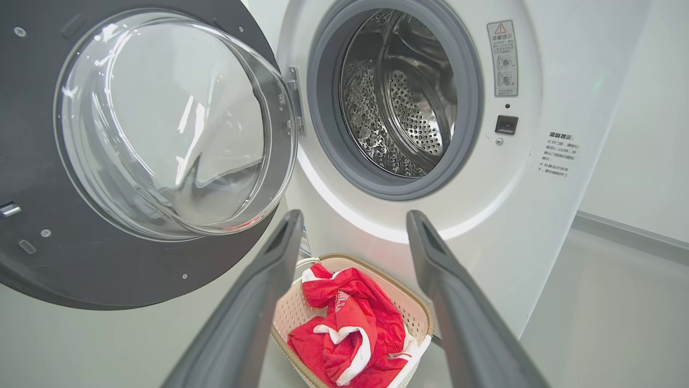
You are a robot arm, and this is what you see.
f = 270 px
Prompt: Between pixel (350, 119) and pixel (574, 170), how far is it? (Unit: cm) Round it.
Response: 37 cm

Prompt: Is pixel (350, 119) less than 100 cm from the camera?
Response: yep

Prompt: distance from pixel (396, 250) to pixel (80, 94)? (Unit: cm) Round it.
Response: 45 cm

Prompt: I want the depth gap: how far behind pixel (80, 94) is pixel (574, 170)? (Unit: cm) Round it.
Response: 4 cm

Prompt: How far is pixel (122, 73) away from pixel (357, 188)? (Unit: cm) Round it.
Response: 37 cm

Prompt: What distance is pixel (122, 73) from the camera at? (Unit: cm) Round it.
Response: 24 cm

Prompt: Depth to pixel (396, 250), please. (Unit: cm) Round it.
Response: 47 cm

